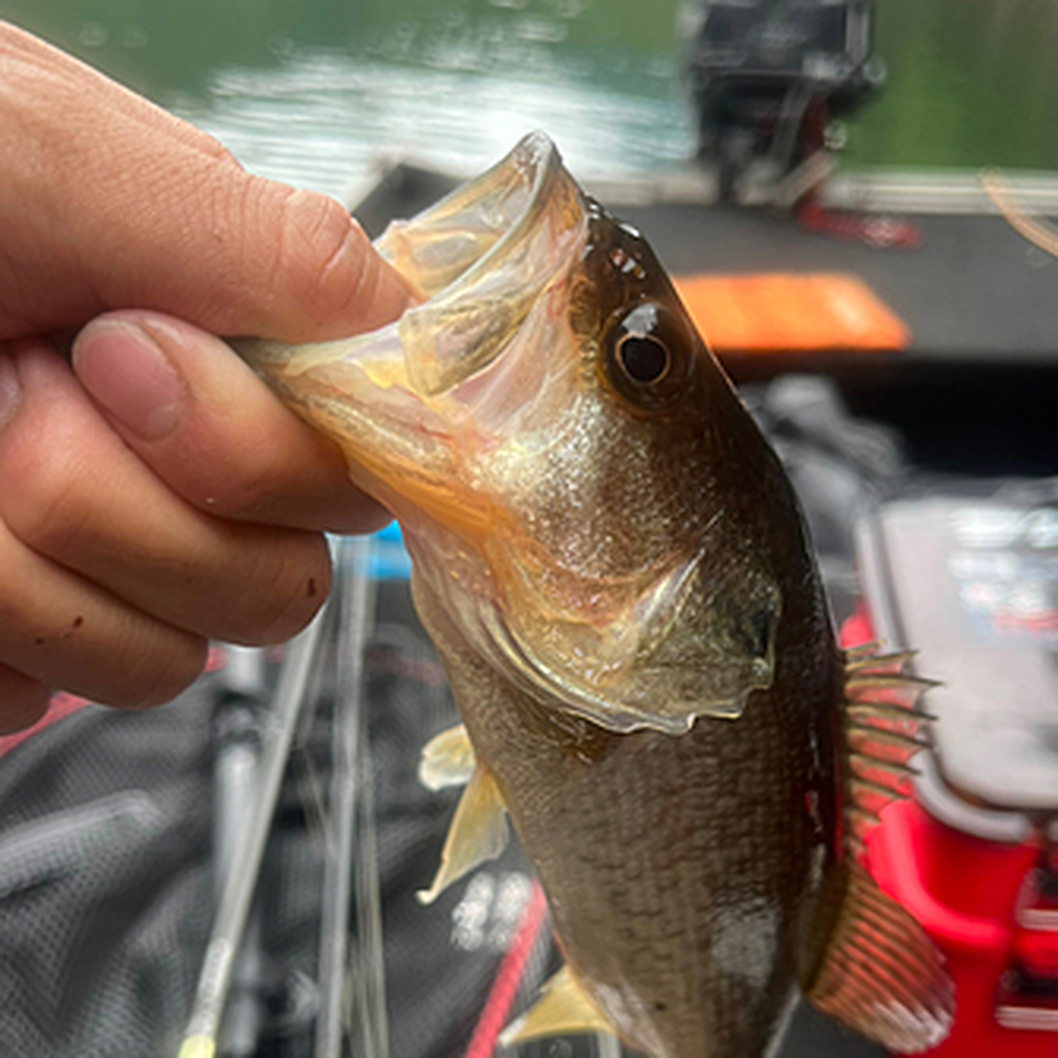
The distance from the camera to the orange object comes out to 1269 millimeters.
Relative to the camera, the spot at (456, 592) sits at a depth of 330 millimeters.
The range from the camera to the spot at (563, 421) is 318 millimeters.
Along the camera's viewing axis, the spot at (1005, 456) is 1309 millimeters out.
